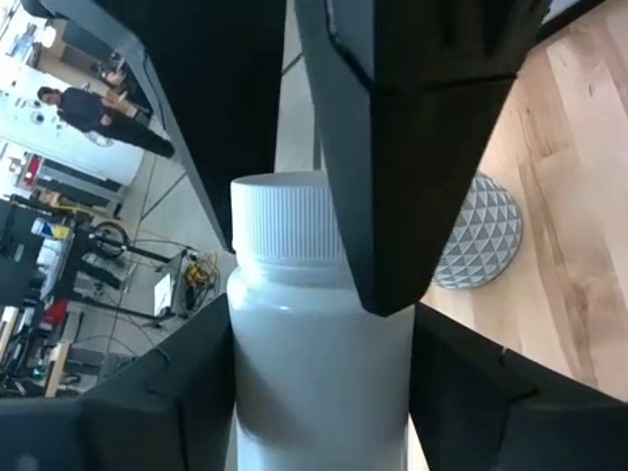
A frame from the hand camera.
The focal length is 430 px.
The ribbed cap at pixel (279, 217) — depth? Roughly is fine. Answer: 8 cm.
Depth estimate for the white pill bottle at pixel (306, 327), please. Roughly is fine. Answer: 8 cm.
How far away from the viewer does the basket at pixel (482, 236) sit? Roughly is fine. Answer: 41 cm.
Say the depth of the spot at (220, 386). Roughly is fine. Answer: 8 cm.
What's the straight distance from the spot at (220, 386) over to the white pill bottle at pixel (306, 327)? Roughly is fine. Answer: 2 cm.
Which is nearer to the camera, would you say: the spot at (41, 287) or the spot at (59, 317)? Answer: The spot at (41, 287).
